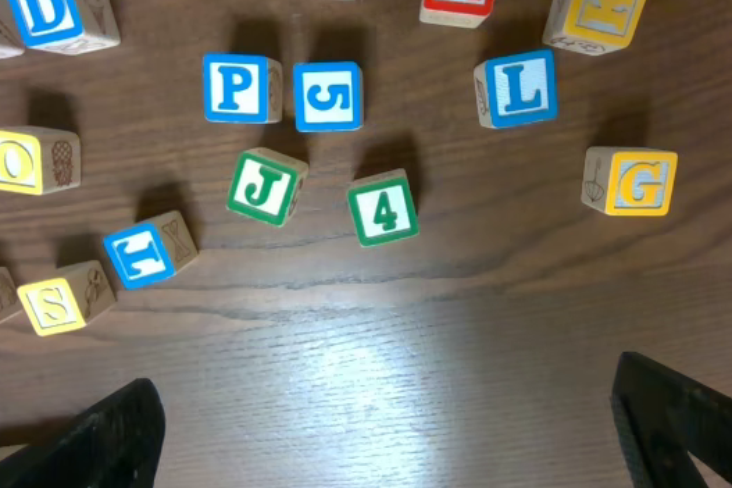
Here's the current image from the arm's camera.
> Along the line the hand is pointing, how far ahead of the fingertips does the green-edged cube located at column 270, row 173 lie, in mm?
139mm
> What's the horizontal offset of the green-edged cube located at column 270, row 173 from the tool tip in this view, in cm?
Left: 5.0cm
